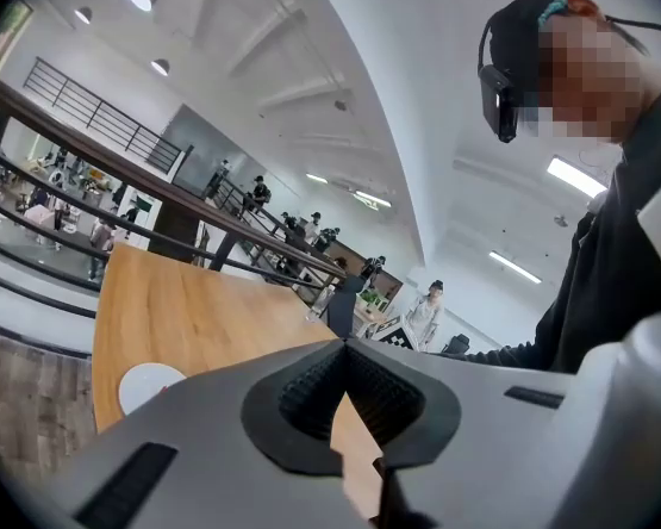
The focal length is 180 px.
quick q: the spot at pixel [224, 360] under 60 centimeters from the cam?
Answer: Yes.
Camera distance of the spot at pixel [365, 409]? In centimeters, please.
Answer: 8.9 centimeters.
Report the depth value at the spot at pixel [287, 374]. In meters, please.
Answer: 0.074 meters.
